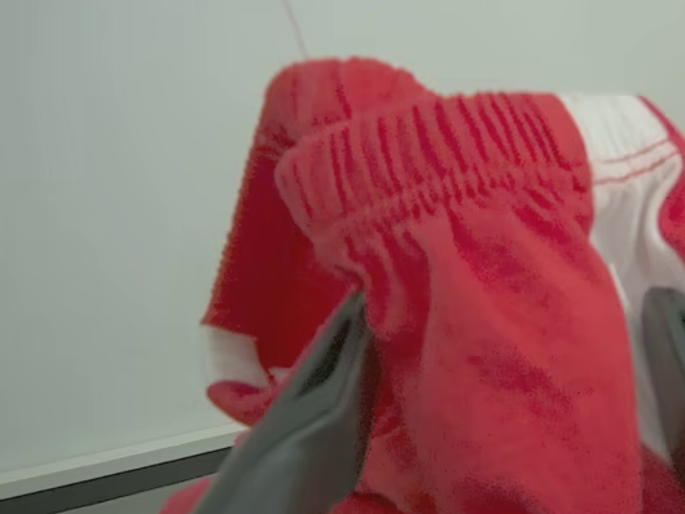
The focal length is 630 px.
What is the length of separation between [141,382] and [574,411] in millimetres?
694

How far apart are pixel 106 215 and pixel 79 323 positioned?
11.3 cm

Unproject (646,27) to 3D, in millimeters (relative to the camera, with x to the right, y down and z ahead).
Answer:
(387, -300, 750)

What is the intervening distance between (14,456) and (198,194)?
0.32m

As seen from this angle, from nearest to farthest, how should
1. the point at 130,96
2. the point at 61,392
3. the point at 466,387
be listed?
the point at 466,387
the point at 130,96
the point at 61,392

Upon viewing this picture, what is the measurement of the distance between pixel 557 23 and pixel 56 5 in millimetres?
495

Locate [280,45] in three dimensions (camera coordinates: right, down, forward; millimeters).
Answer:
(-54, -194, 610)

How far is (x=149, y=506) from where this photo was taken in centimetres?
79.1

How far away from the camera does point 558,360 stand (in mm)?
84

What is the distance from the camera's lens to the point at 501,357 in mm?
84

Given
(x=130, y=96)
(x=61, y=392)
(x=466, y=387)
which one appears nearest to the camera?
(x=466, y=387)

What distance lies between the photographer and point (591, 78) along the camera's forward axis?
75.6cm

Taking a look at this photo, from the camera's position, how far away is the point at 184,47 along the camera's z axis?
1.914ft

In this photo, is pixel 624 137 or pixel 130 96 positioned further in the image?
pixel 130 96

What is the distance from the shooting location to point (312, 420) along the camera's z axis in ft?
0.28

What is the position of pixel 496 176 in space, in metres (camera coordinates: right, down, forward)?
(0.024, -0.013, 0.097)

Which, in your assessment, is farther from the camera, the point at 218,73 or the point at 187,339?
the point at 187,339

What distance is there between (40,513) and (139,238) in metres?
0.32

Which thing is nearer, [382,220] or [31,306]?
[382,220]

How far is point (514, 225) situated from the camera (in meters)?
0.09

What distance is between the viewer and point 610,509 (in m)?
0.08

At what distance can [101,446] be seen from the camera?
2.440ft
